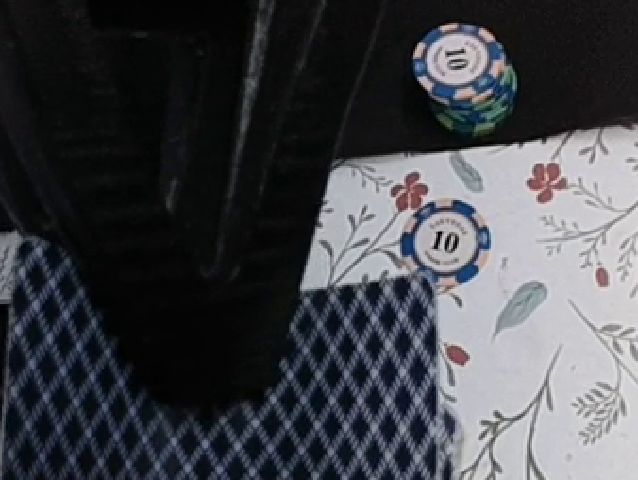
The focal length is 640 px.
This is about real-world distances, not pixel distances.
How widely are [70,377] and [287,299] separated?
25mm

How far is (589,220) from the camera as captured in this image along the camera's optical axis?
0.861 feet

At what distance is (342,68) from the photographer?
0.074 metres

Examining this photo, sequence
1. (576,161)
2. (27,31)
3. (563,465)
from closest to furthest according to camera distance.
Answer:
(27,31), (563,465), (576,161)

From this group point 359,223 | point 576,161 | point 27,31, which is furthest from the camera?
point 359,223

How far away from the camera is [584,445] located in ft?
0.765

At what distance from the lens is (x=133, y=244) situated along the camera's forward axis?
62 mm

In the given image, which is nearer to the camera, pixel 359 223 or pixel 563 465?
pixel 563 465

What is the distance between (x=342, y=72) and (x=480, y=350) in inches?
8.20

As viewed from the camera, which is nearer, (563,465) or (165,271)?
(165,271)

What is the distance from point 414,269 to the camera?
0.281 meters

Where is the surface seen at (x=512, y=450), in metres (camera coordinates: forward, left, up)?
(0.242, -0.080, -0.082)

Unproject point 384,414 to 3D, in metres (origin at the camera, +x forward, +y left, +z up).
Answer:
(0.064, -0.007, -0.018)

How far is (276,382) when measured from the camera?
0.066 metres

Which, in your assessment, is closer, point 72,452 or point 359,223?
point 72,452

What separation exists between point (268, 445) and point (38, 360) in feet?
0.083

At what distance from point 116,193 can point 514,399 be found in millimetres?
224

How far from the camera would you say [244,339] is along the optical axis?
66 millimetres

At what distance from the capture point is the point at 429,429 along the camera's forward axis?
0.207 feet

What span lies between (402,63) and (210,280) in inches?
10.59

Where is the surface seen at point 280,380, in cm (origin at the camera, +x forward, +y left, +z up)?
(6.6, 0.4, -1.5)

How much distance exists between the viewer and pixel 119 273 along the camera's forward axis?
0.202 ft
